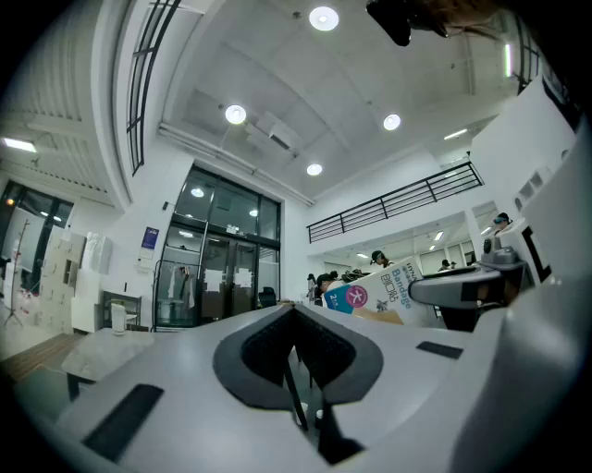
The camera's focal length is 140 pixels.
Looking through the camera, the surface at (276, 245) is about 480 cm away.
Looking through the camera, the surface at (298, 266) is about 493 cm away.
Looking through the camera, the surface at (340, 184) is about 514 cm away.
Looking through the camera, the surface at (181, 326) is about 232 cm away.
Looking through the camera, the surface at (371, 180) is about 432 cm away.
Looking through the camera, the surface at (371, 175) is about 437 cm away.
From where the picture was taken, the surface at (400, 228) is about 337 cm away.
